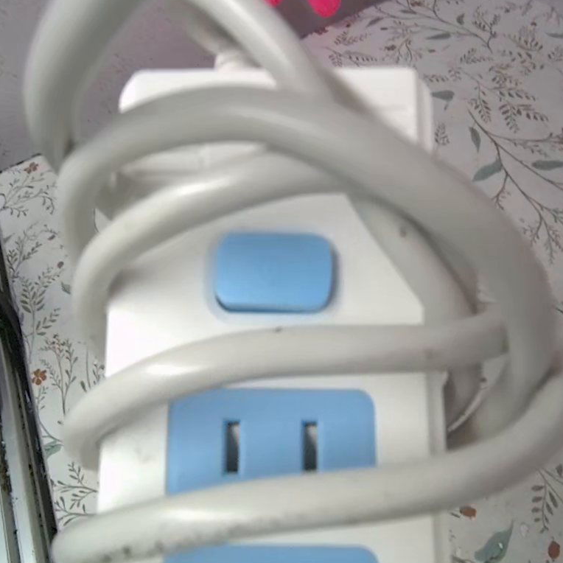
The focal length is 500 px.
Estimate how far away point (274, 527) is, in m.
0.070
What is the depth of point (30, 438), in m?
0.400
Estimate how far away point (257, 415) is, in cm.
7.7
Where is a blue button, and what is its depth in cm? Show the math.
Position in the image: (273, 272)
Edge pixels: (213, 271), (333, 273)
Size in pixels = √((333 − 213)² + (273 − 271)²) = 120 px
Physical size ≈ 1.9 cm
Depth = focal length × physical size ÷ size in pixels = 500 × 1.9 ÷ 120 = 7.9 cm
